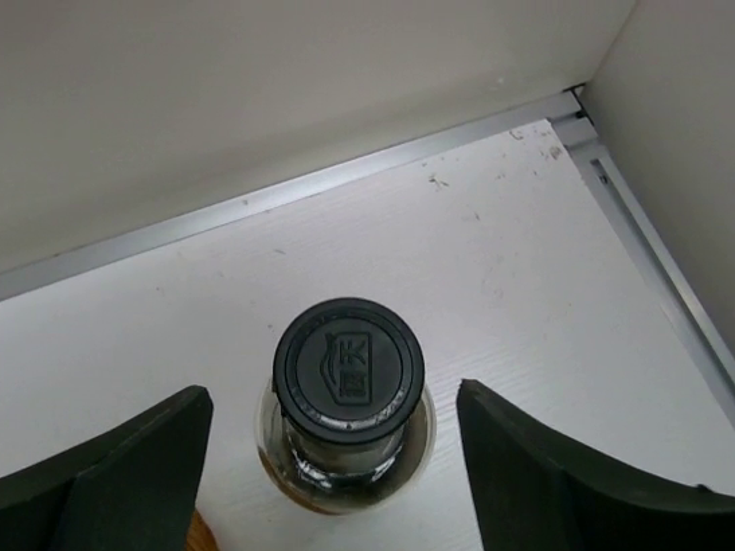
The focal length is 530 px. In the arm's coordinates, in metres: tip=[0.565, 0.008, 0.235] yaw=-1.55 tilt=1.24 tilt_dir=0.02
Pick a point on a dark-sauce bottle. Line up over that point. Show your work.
Dark-sauce bottle: pixel (350, 372)
Where the gripper would land: (332, 395)
Offset right in the picture ≈ 0.005 m
Offset up in the picture ≈ -0.004 m
Picture right, in the arm's axes = (cos(yaw), sin(yaw)) = (cos(-1.55), sin(-1.55)) = (0.021, -1.000)
Picture up, in the arm's axes = (-sin(yaw), cos(yaw)) = (1.000, 0.021)
Move = offset right × picture right + offset up × picture up = 0.005 × (0.021, -1.000) + (-0.004) × (1.000, 0.021) = (-0.004, -0.005) m
Goal = tip + move = (0.565, 0.008) + (-0.004, -0.005) = (0.561, 0.003) m
Length of the move = √((-0.004)² + (-0.005)²) = 0.006 m
Lined up before the move (within 0.02 m)? 0.006 < 0.02, so yes
